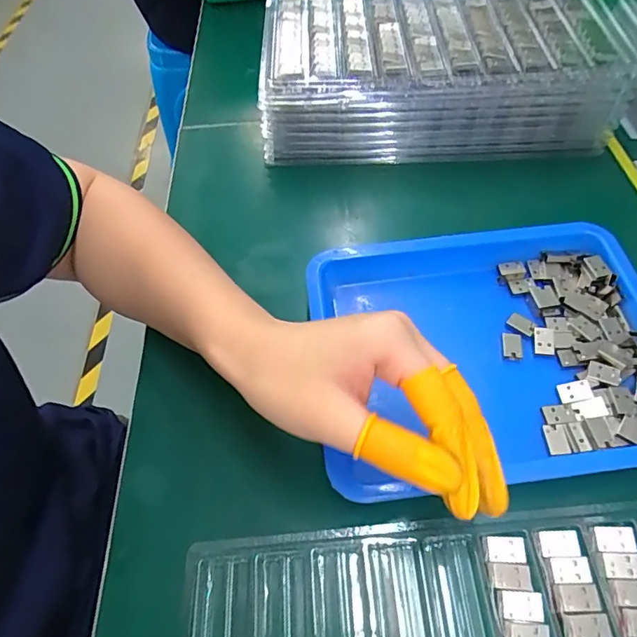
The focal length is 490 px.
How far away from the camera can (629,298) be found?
12.09 inches

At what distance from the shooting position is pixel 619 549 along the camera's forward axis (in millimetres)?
235

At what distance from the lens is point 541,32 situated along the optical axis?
39.9cm

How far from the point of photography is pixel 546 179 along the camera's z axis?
419mm

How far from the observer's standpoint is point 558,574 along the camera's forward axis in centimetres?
23.2

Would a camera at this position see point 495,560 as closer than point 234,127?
Yes

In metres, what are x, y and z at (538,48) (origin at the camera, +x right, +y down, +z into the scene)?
(0.179, -0.219, 0.389)

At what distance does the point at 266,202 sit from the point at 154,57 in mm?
1000

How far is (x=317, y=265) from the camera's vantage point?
33.4 centimetres

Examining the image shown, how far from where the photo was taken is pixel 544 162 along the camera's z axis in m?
0.418

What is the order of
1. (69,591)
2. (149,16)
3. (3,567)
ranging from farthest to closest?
(149,16) → (69,591) → (3,567)

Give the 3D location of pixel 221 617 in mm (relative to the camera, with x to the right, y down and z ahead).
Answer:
(-48, 149, 243)

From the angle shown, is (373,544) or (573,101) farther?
(573,101)

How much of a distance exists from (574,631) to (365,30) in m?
0.461

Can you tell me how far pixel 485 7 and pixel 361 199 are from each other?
0.671ft

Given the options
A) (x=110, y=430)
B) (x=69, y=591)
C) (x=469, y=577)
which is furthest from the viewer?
(x=110, y=430)

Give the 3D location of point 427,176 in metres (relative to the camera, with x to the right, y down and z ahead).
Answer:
(0.097, -0.125, 0.427)

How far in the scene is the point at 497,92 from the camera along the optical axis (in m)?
0.381

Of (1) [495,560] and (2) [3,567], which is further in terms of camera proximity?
(2) [3,567]

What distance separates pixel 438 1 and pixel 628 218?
25.1cm

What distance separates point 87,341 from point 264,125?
3.394ft

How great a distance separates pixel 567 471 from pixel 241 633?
7.23 inches

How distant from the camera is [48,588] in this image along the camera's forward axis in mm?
317
